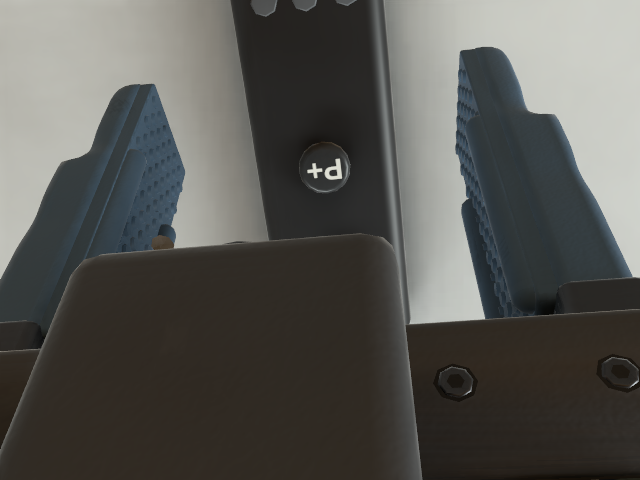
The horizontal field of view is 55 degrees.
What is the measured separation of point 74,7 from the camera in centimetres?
20.0

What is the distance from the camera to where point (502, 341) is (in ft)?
0.236

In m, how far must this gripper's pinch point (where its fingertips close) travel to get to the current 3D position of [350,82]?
0.036

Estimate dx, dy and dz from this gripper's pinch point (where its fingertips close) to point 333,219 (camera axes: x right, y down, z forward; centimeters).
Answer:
(0.7, 2.5, 4.5)

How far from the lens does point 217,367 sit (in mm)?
48

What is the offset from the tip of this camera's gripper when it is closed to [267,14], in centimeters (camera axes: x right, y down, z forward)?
(-1.3, -3.5, 2.4)

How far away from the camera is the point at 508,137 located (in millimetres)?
115

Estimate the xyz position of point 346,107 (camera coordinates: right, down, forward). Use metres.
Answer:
(0.008, -0.040, 0.188)

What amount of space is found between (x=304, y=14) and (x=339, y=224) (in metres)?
0.065

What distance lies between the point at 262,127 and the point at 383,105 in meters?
0.038

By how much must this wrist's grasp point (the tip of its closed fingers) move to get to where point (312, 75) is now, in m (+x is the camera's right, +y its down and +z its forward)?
(0.000, -0.018, 0.030)

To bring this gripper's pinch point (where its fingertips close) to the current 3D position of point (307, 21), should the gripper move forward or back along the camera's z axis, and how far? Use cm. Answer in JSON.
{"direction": "forward", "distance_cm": 2.5}

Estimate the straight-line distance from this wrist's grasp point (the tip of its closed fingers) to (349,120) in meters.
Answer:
0.036

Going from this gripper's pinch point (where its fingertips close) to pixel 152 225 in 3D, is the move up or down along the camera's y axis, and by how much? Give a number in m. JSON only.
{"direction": "down", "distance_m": 0.028}

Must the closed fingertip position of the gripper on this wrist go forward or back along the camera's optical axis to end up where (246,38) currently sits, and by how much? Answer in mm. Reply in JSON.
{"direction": "forward", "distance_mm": 28}

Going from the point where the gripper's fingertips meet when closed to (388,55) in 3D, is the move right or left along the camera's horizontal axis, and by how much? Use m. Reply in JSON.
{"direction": "right", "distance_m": 0.023}

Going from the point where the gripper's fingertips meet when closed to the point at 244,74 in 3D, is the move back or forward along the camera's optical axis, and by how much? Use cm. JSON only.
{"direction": "forward", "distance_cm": 3.3}

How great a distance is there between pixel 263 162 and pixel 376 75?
0.145 feet

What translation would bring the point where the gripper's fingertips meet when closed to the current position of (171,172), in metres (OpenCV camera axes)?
(-0.035, 0.014, 0.001)

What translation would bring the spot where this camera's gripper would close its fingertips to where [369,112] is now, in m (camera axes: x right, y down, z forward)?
(0.017, -0.008, 0.033)
